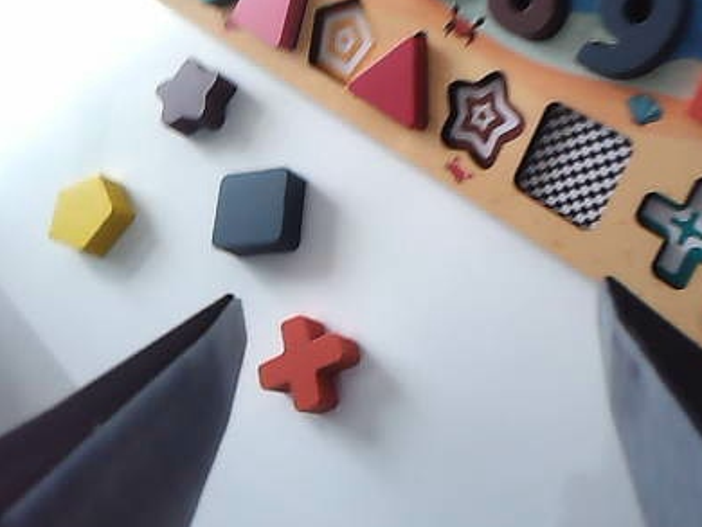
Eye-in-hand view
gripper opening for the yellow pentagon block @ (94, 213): 3.3 cm
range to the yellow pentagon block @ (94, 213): 34.5 cm
